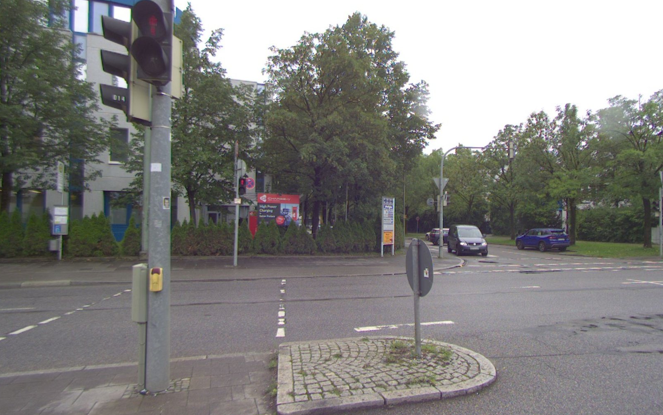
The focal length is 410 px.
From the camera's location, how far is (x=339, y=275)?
12.7 metres

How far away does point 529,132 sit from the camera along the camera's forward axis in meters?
30.4

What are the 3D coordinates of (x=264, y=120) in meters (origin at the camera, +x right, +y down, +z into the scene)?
(-2.71, -3.34, 16.49)

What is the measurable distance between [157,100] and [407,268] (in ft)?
9.69

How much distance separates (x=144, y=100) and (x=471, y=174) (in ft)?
131

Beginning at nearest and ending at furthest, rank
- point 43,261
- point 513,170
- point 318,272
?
point 318,272
point 43,261
point 513,170

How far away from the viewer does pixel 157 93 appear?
3.66 m

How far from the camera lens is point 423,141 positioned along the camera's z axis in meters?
25.2

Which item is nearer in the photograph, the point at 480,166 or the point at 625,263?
the point at 625,263

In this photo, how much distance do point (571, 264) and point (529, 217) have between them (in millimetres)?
37099

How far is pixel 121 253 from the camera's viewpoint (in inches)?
640

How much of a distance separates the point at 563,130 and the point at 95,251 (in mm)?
34230

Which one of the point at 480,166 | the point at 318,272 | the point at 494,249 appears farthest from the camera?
the point at 480,166

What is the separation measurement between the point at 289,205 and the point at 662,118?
23.0 m

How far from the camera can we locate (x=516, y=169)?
34148 mm

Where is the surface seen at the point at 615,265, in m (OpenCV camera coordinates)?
(11.45, 2.25, 15.86)

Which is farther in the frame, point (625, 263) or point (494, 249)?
point (494, 249)

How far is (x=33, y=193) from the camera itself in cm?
2976

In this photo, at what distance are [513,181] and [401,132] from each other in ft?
50.5

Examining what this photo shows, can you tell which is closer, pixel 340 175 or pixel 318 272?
pixel 318 272

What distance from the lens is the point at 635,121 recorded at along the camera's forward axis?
2535 cm

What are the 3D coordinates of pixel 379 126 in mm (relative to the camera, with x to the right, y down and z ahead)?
(2159, -3473, 18103)

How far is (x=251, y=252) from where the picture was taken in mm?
17689
